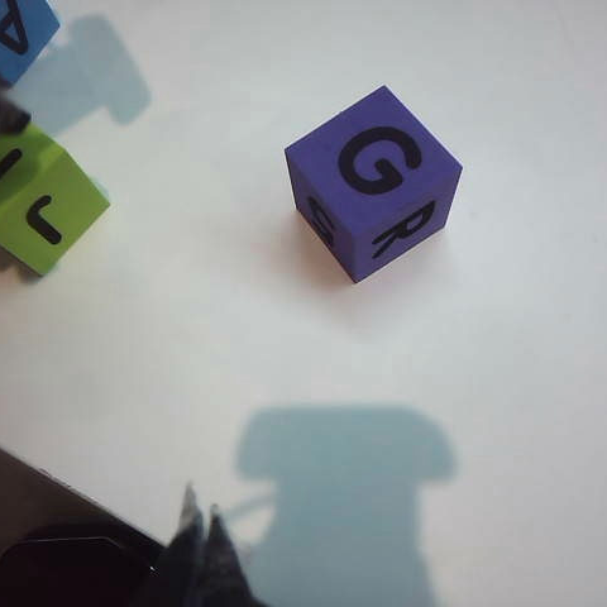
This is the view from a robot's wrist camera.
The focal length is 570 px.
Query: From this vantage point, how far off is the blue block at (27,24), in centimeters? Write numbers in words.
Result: Thirty-three centimetres
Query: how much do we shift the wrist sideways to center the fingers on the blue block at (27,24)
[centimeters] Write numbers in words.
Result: Left by thirteen centimetres
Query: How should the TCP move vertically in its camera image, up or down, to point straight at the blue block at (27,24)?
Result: Up
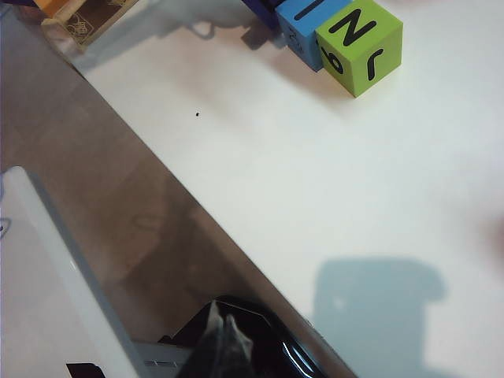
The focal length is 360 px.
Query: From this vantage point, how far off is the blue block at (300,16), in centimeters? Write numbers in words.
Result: Thirty-two centimetres
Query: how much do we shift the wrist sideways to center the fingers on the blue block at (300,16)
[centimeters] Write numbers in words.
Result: Right by four centimetres
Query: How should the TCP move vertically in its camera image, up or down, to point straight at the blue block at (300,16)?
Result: Up
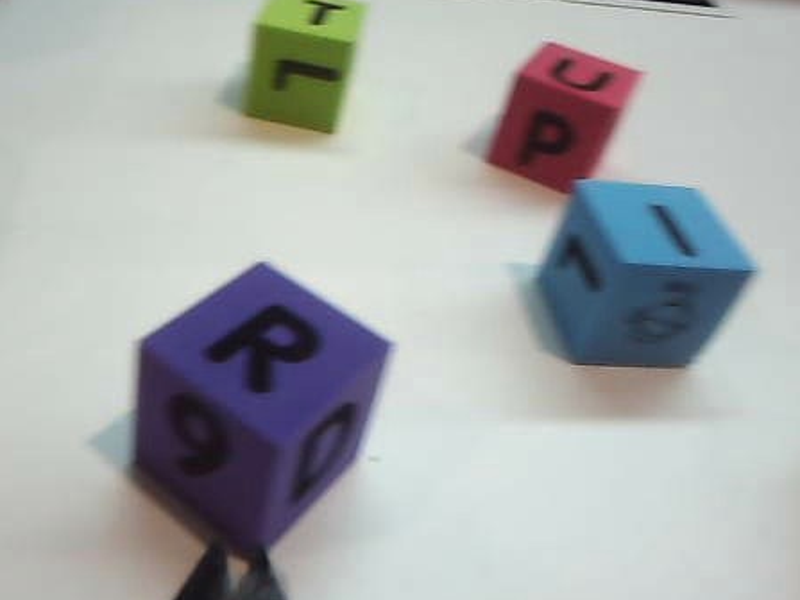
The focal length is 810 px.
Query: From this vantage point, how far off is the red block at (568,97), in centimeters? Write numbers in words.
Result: Thirty-seven centimetres
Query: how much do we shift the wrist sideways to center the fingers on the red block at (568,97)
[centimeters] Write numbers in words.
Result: Right by twelve centimetres
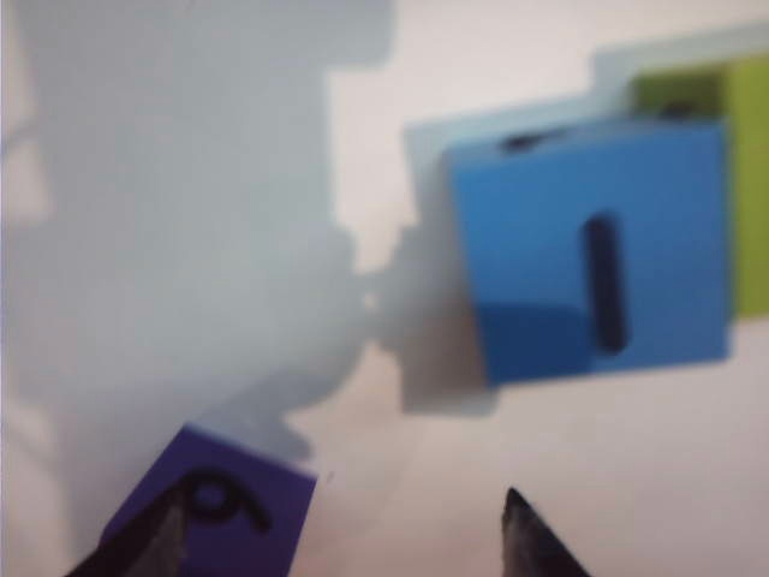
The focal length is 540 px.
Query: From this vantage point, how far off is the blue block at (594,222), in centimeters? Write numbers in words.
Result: Eleven centimetres
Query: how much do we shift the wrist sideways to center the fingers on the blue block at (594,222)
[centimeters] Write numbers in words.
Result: Right by five centimetres
